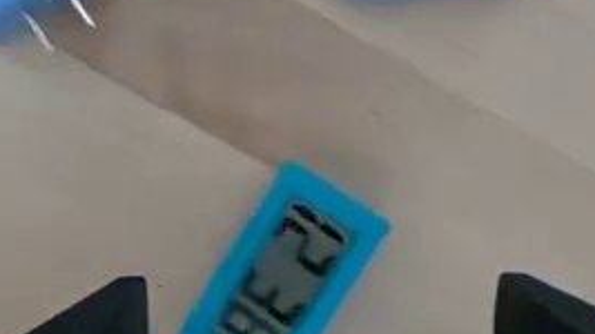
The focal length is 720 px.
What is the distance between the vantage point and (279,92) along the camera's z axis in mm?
220

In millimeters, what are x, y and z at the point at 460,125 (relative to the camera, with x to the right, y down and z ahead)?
(49, -13, 225)

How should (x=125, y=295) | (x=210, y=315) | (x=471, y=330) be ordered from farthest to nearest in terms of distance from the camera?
1. (x=471, y=330)
2. (x=210, y=315)
3. (x=125, y=295)

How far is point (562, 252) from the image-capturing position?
22.8cm

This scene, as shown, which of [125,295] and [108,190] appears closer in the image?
[125,295]

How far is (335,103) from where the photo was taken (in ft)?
0.726

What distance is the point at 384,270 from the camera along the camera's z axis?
0.733 feet

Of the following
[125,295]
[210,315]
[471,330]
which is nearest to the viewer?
[125,295]

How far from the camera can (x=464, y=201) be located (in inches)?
8.87

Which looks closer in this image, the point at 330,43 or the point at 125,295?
the point at 125,295

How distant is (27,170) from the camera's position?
214 millimetres

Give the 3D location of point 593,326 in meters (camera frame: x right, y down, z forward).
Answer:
(0.035, 0.019, 0.086)

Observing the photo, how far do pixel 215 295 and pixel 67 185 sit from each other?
2.19 inches

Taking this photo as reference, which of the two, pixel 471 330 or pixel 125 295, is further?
pixel 471 330

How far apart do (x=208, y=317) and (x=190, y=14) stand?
9.0cm

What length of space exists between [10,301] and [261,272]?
7.7 cm

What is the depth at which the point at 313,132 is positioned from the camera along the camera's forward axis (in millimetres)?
221

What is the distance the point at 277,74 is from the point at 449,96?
0.174 ft

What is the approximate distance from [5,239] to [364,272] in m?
0.109

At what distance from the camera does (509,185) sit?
0.226 meters

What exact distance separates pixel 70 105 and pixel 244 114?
52 mm

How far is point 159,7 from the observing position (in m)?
0.216

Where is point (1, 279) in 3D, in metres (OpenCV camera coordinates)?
(-0.090, 0.034, 0.213)
